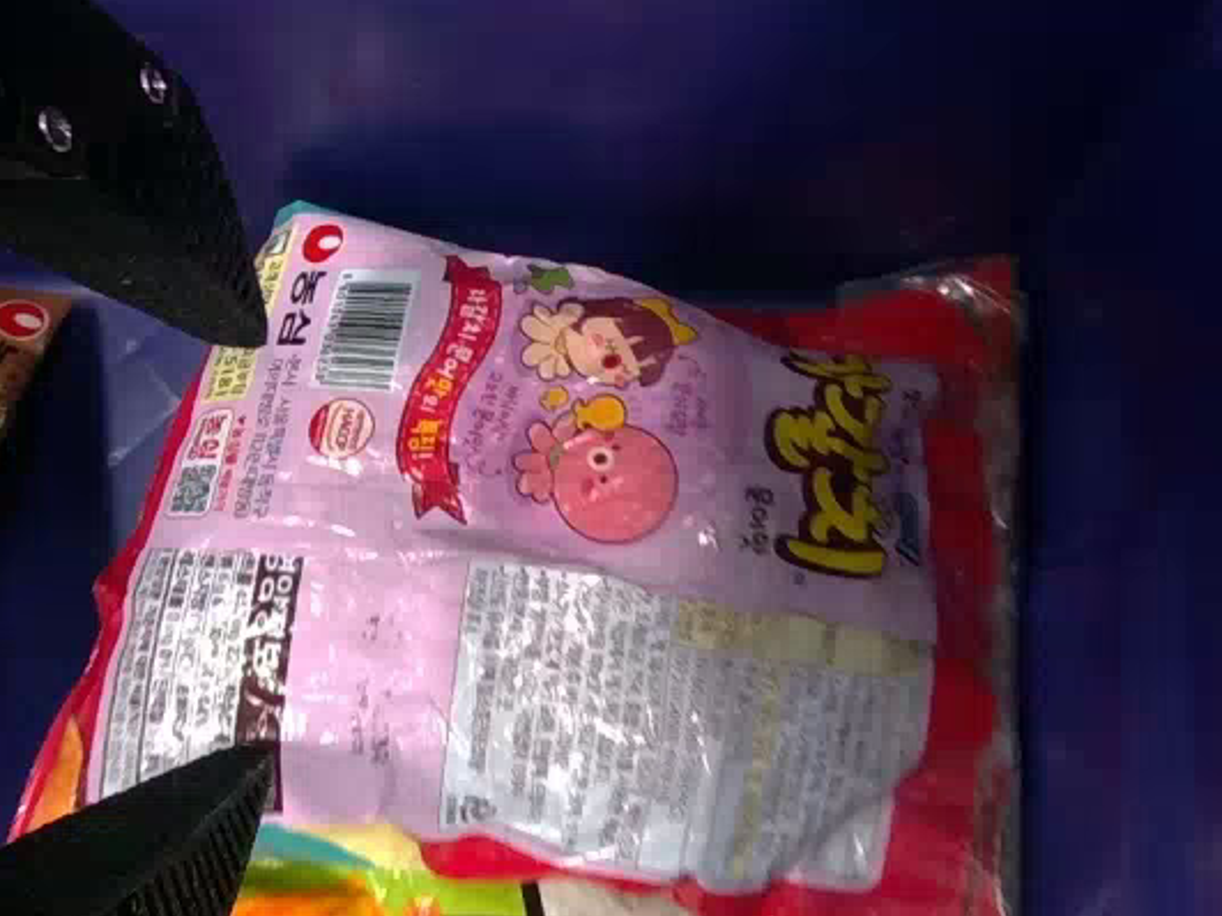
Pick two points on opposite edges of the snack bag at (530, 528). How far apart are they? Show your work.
Real size: about 20.2 cm
Edges: (170, 447), (1006, 636)
Apparent size = sqrt((1006 - 170)^2 + (636 - 447)^2) = 857 px
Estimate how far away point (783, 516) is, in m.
0.209
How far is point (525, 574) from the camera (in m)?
0.196
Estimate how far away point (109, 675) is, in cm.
19.4
